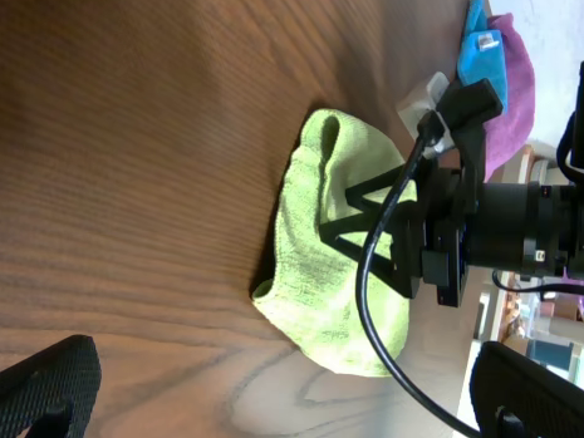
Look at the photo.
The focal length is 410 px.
How should I move, left or right, to get my gripper in line with the cloth at pixel (310, 257)?
right
fingertips to the cloth at pixel (310, 257), forward component along the tool axis only? Report lengths in centimeters.
19.1
